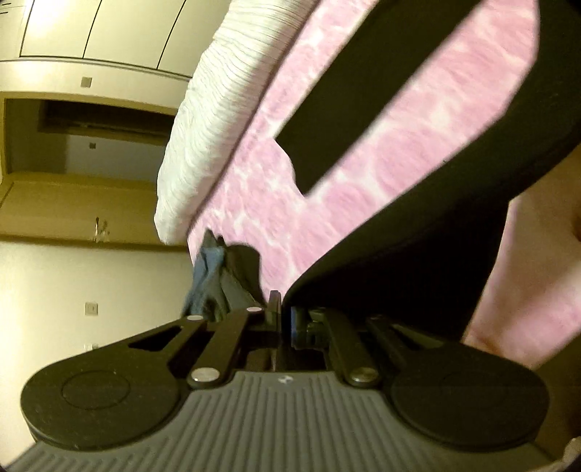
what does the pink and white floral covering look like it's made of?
it looks like it's made of soft fabric.
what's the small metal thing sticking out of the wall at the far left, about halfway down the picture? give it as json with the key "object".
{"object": "wall hook"}
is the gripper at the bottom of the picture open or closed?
it looks closed, with its fingers together in the middle.
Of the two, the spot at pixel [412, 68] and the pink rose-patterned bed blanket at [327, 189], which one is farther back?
the pink rose-patterned bed blanket at [327, 189]
